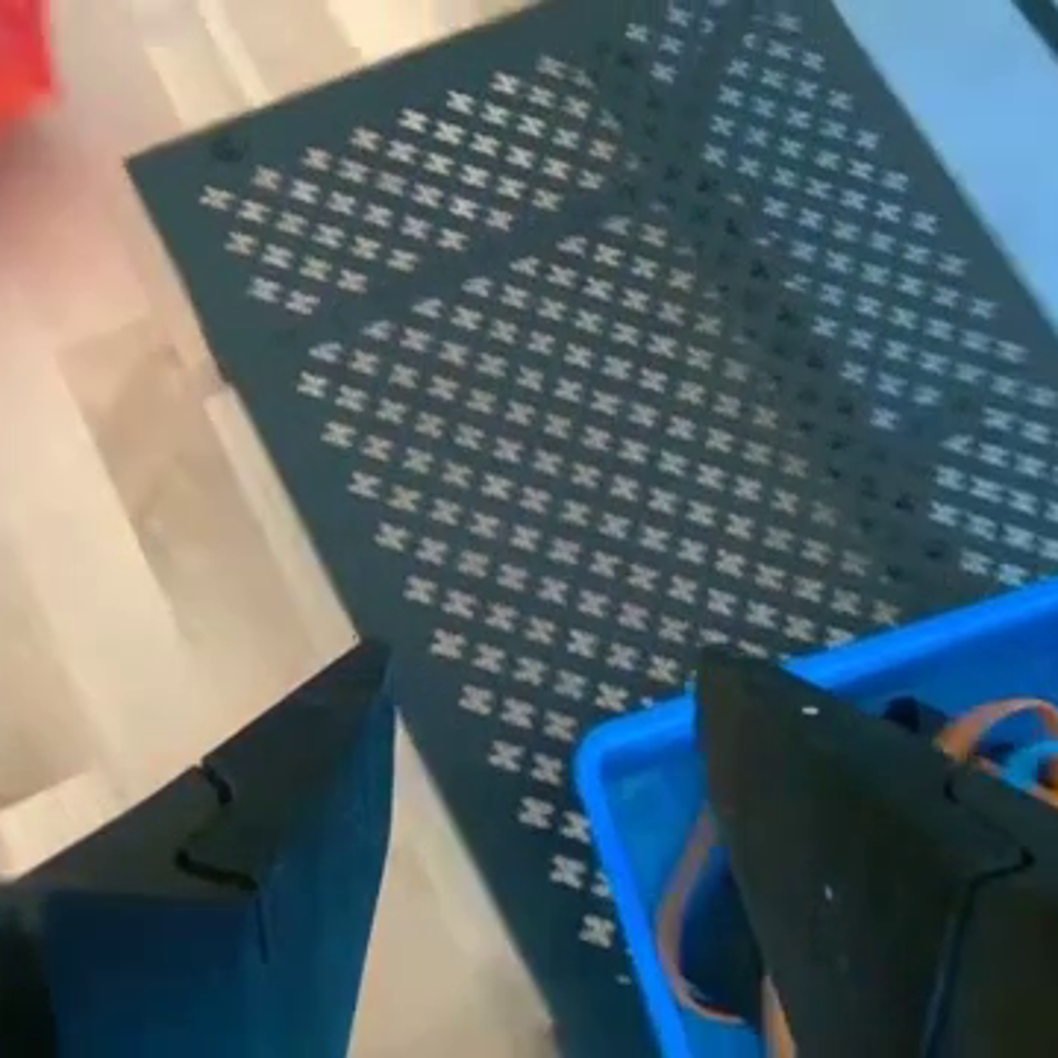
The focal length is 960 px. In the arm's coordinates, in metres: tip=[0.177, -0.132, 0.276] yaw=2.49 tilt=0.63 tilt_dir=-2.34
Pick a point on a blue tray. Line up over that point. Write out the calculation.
Blue tray: at (891, 659)
Where the gripper would land: (465, 738)
Error right in the image ≈ 0.093 m
Error up in the image ≈ 0.015 m
Image right, in the arm's axes = (cos(yaw), sin(yaw)) = (cos(2.49), sin(2.49)) = (-0.795, 0.606)
Image up, in the arm's axes = (-sin(yaw), cos(yaw)) = (-0.606, -0.795)
Move = error right * image right + error up * image up = 0.093 * (-0.795, 0.606) + 0.015 * (-0.606, -0.795) = (-0.083, 0.044) m
New position = tip + move = (0.177, -0.132) + (-0.083, 0.044) = (0.094, -0.088) m
Length of the move = sqrt((-0.083)^2 + 0.044^2) = 0.094 m
Lined up already (within 0.02 m)? 0.094 >= 0.02, so no
